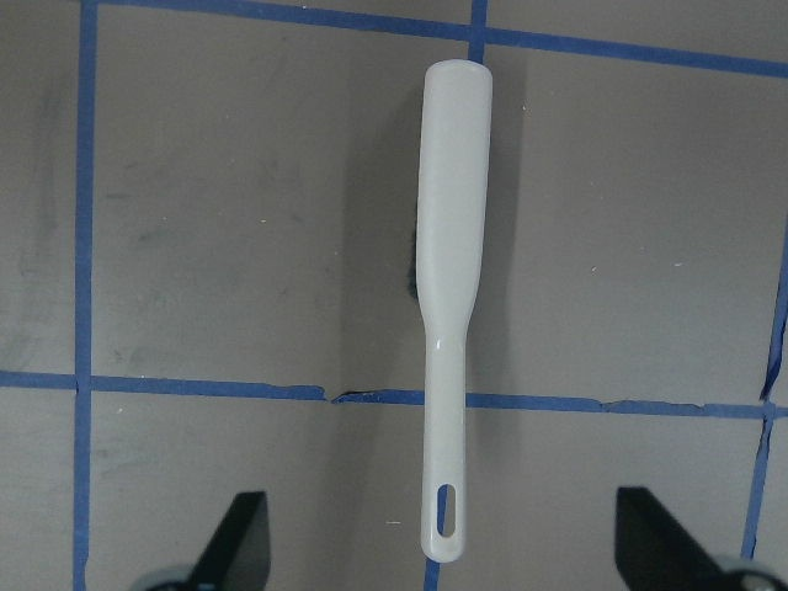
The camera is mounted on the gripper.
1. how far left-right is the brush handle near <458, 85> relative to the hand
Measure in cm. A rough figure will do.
2 cm right, approximately.
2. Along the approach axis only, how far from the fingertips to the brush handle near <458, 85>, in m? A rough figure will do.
0.17 m forward.
